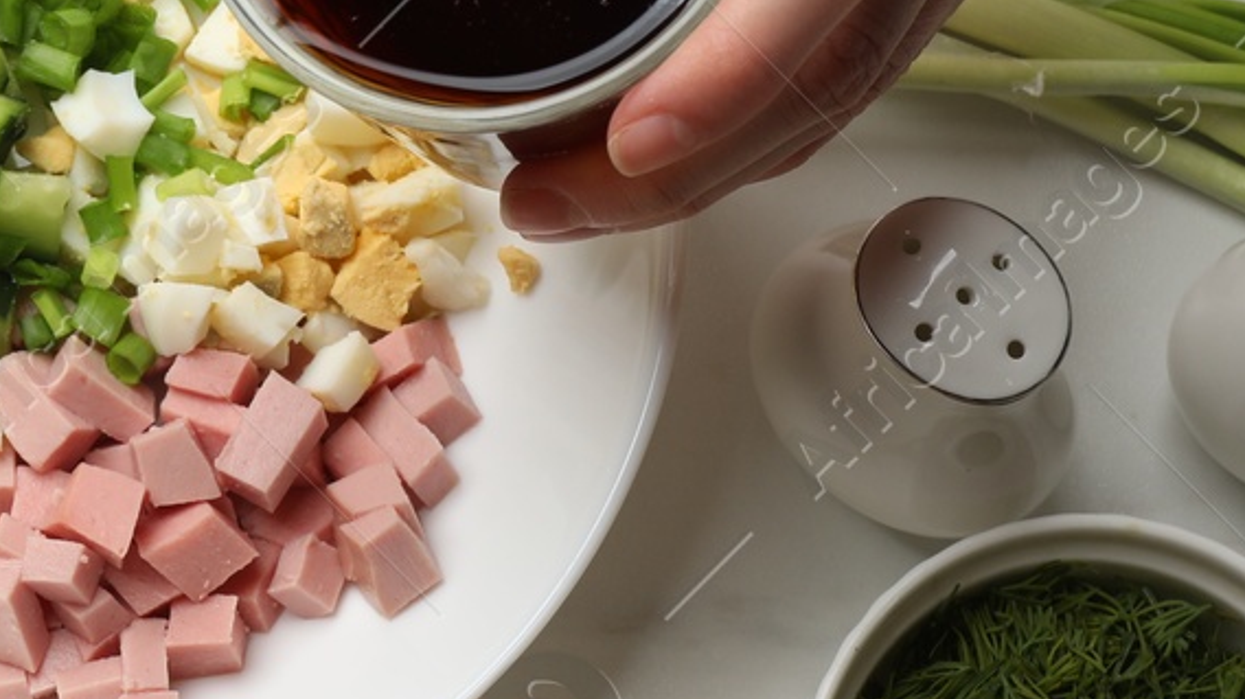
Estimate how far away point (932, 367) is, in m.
0.858
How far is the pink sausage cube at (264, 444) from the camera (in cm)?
84.8
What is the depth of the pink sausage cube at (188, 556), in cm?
85.1
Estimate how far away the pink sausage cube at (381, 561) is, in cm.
85.1
